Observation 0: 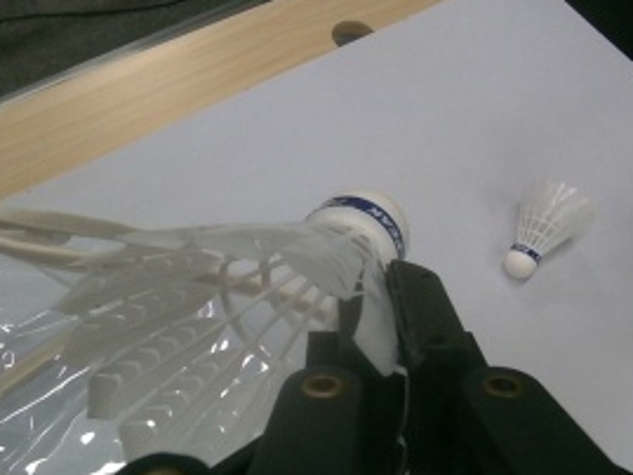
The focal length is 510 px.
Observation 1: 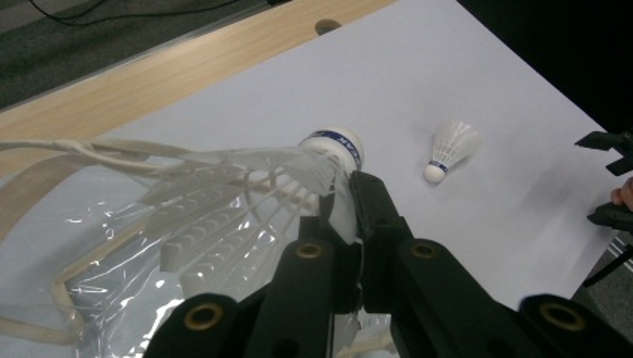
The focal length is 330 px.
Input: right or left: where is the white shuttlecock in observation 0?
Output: Right
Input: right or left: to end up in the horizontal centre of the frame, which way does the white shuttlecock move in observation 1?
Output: Left
